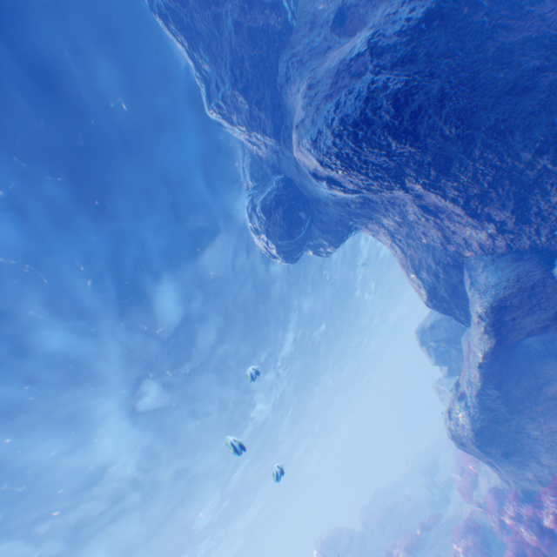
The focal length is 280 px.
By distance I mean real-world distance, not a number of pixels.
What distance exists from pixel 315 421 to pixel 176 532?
21349 millimetres

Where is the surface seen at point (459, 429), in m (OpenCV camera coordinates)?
(5.74, 4.78, 8.81)

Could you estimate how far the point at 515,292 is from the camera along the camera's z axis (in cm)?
654

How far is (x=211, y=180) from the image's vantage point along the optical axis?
10.5 m

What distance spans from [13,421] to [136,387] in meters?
3.99

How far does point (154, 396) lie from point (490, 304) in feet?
45.7

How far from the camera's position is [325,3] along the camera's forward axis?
259 inches

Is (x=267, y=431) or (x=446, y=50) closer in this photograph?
(x=446, y=50)

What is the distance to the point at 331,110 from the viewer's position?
18.4 ft

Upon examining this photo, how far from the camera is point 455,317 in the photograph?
915 centimetres

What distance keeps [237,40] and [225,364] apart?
14.8 meters

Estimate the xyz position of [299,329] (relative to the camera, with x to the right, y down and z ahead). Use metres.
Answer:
(1.67, 4.00, 21.86)

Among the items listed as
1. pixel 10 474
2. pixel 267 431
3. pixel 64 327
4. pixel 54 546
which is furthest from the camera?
pixel 267 431

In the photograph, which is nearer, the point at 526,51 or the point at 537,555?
the point at 526,51

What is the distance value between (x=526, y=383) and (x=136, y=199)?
12.9 meters

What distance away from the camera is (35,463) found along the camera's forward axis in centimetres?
1041

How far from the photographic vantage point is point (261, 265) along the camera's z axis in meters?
14.9

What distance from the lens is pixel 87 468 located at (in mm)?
12375

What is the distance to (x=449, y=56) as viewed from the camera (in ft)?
16.2

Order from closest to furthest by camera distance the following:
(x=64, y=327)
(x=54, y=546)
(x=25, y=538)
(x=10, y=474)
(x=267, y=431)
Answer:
(x=64, y=327) < (x=10, y=474) < (x=25, y=538) < (x=54, y=546) < (x=267, y=431)

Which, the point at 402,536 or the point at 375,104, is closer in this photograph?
the point at 375,104

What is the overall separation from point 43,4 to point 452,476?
104 ft

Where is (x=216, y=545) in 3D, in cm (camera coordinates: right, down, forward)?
(-692, 2965, 3095)
